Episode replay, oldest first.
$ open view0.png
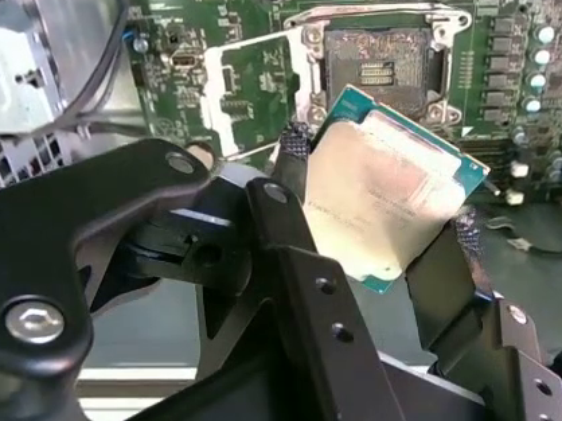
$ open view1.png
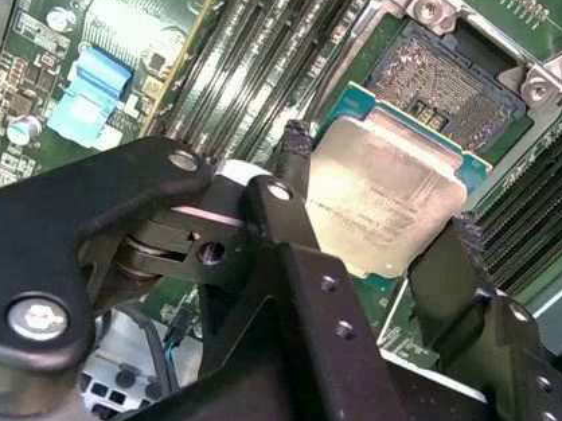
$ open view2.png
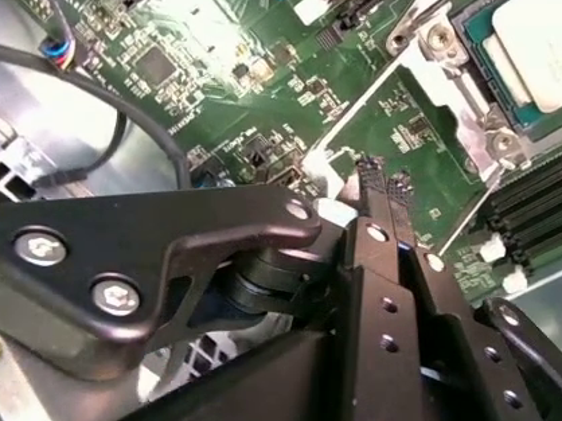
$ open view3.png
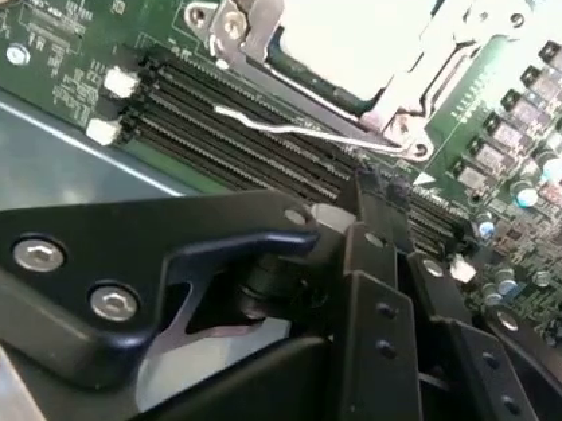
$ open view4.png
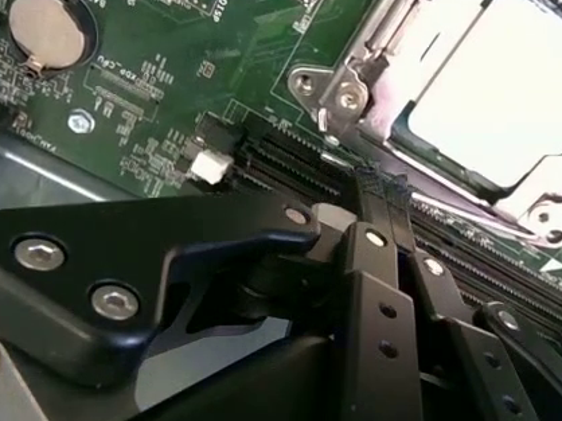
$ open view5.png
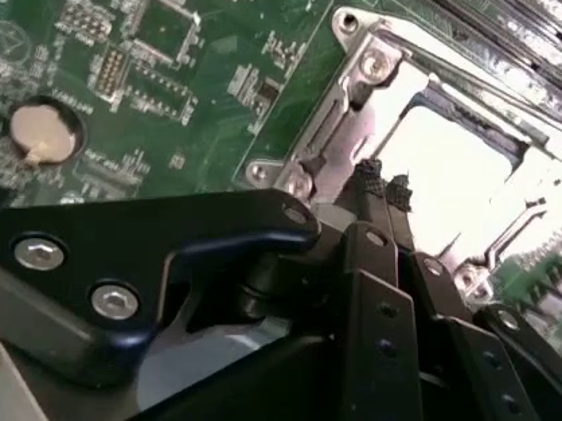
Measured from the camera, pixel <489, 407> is 0.076 m away.
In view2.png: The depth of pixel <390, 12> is 0.177 m.
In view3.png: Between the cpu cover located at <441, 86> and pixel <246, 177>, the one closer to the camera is the cpu cover located at <441, 86>.
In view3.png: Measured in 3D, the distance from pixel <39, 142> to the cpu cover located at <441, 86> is 0.147 m.
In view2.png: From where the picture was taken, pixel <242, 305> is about 0.109 m away.
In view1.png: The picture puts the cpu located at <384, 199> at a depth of 0.143 m.
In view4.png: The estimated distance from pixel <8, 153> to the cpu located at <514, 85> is 0.148 m.
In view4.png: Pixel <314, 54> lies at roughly 0.148 m from the camera.
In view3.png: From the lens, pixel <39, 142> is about 0.204 m away.
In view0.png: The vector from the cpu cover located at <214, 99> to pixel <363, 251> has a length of 0.154 m.
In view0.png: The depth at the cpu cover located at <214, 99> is 0.279 m.
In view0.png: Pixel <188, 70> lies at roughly 0.322 m from the camera.
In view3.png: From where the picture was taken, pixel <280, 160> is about 0.212 m away.
